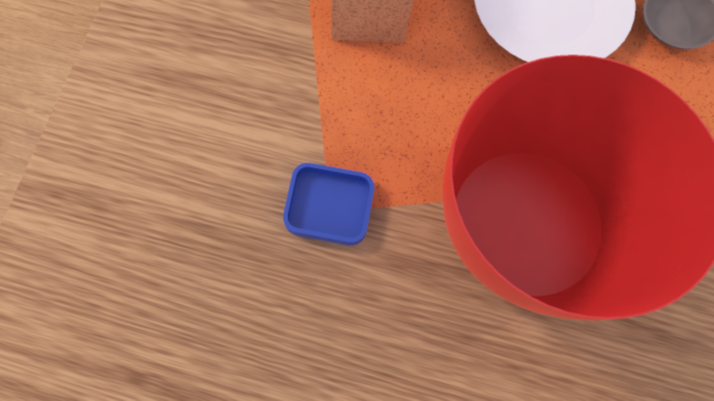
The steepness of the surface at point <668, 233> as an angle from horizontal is 79°.
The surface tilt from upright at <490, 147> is 20°.
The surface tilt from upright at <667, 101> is 1°.
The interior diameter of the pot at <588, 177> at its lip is 23.2 cm.
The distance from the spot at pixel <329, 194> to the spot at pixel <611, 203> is 31.1 cm.
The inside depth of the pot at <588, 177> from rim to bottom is 16.5 cm.
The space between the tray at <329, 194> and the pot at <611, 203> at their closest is 8.0 cm.
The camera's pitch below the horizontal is 75°.
